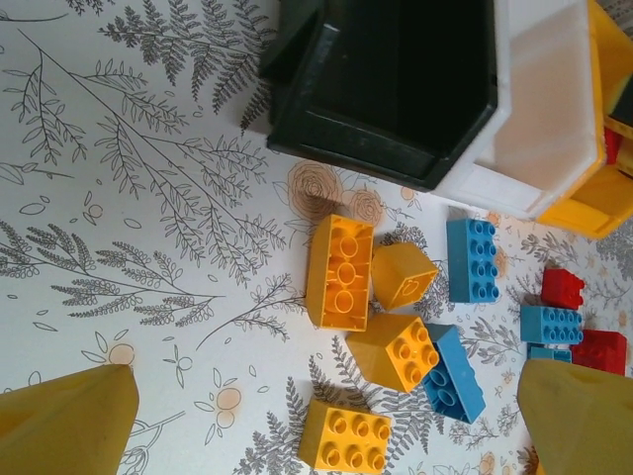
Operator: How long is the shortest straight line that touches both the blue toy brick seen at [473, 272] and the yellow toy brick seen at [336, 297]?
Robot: 0.093m
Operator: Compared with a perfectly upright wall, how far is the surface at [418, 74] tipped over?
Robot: 10 deg
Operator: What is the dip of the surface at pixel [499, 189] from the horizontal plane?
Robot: 39 deg
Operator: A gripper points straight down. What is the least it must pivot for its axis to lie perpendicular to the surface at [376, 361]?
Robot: 90 deg
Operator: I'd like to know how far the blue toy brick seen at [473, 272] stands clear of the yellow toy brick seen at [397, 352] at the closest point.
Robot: 0.069m
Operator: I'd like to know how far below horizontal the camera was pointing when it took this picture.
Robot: 58 deg
